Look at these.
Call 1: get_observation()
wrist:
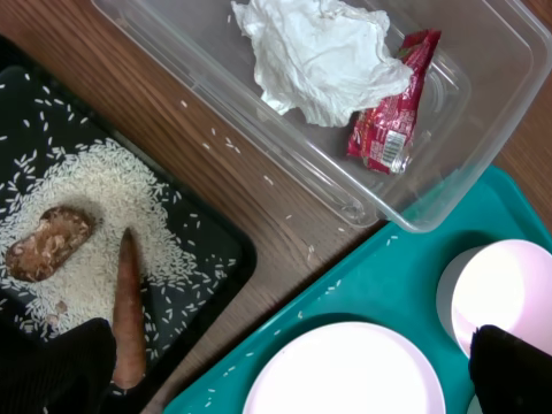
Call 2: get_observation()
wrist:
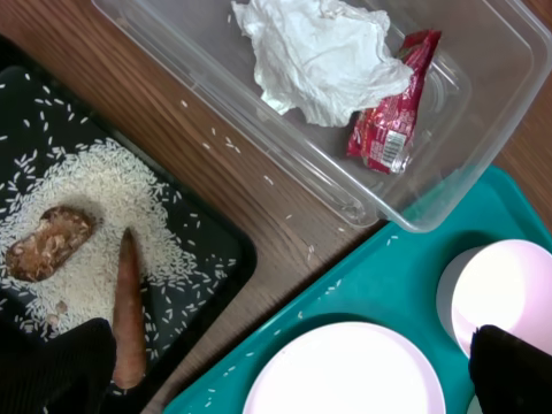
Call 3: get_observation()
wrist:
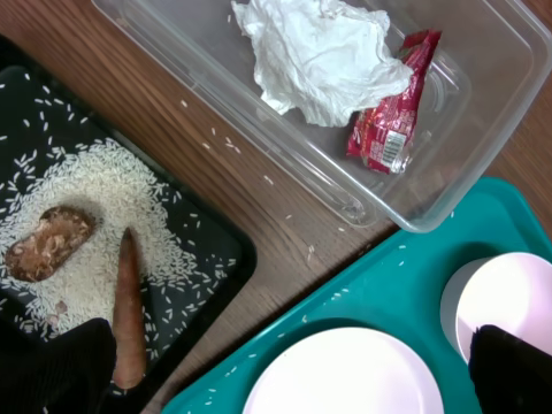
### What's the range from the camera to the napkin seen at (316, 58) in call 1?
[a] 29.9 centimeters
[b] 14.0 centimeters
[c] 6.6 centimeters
a

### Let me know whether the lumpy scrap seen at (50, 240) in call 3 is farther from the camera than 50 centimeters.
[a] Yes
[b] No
b

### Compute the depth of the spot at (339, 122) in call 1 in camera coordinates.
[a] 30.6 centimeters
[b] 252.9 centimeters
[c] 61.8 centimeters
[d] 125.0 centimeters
a

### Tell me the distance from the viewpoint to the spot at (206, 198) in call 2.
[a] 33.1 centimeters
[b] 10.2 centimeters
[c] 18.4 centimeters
a

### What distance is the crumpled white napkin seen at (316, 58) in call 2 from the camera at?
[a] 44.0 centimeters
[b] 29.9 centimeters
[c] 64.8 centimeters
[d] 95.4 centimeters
b

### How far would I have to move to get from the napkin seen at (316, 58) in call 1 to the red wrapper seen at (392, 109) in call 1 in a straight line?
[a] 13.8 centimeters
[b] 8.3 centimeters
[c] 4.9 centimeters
b

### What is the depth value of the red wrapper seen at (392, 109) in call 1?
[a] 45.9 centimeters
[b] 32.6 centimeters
b

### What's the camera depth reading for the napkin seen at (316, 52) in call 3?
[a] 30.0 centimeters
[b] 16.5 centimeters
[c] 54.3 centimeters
a

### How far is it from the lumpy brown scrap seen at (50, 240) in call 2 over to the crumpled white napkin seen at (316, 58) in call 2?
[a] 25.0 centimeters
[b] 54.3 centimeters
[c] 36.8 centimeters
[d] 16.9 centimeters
a

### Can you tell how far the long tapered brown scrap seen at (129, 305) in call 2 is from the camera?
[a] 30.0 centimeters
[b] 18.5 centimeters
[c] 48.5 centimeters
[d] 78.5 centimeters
a

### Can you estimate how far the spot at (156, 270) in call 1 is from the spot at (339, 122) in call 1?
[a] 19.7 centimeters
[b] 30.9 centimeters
a

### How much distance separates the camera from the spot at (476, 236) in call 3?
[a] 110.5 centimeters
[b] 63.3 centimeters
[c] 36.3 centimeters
c

